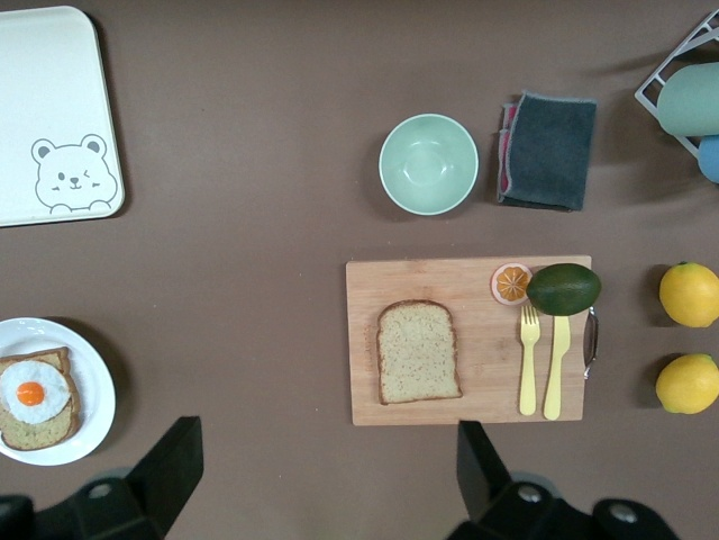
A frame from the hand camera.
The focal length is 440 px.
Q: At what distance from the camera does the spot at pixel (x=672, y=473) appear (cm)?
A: 62.9 cm
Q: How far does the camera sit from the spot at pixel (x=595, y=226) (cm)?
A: 57.9 cm
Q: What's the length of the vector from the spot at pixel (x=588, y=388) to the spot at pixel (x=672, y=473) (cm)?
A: 18.4 cm
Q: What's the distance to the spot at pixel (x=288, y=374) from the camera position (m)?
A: 0.628 m
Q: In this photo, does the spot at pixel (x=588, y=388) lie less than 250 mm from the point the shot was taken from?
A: No
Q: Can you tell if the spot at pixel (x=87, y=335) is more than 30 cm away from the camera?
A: Yes
